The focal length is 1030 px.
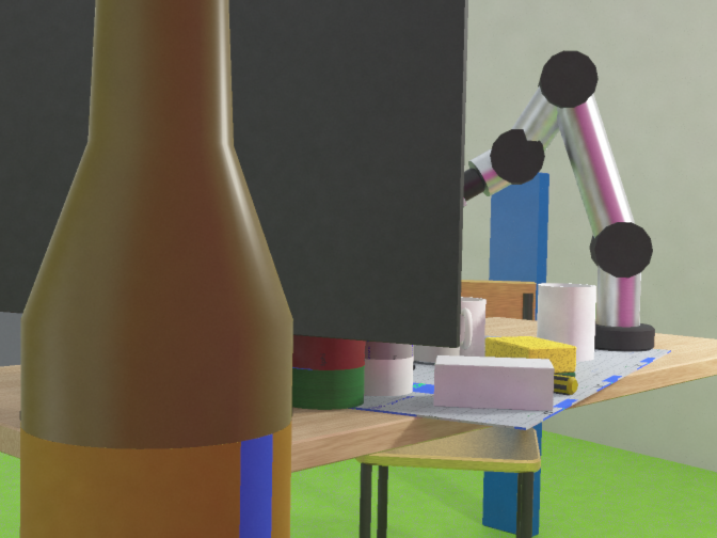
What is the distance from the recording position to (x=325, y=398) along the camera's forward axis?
1035 mm

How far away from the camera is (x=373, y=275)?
0.878 m

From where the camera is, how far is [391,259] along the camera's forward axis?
0.871m

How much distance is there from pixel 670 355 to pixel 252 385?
1.388 meters

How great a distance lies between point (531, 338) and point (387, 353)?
0.975 feet

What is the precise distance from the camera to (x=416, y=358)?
1363 mm

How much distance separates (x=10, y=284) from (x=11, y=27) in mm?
262

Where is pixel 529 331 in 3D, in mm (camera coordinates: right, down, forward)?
(299, 109, 1799)

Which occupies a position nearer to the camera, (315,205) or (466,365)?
(315,205)

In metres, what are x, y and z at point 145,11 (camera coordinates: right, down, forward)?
(-0.044, -0.054, 0.215)

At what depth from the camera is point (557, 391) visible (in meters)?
1.150

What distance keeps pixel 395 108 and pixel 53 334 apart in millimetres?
678

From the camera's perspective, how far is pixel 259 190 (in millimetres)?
925

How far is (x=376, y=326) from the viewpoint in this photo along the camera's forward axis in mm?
879

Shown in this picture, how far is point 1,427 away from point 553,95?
0.940 metres

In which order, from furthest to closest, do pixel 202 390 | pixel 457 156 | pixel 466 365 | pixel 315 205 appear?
pixel 466 365
pixel 315 205
pixel 457 156
pixel 202 390

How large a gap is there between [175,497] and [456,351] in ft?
3.842

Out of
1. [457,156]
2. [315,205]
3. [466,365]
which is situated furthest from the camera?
[466,365]

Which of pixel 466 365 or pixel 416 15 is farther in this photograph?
pixel 466 365

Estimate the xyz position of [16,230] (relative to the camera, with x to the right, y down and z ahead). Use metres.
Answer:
(-0.350, -0.040, 1.055)

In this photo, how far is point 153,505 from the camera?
0.205 m

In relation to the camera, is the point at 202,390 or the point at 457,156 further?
the point at 457,156

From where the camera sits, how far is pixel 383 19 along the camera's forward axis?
86.5 centimetres
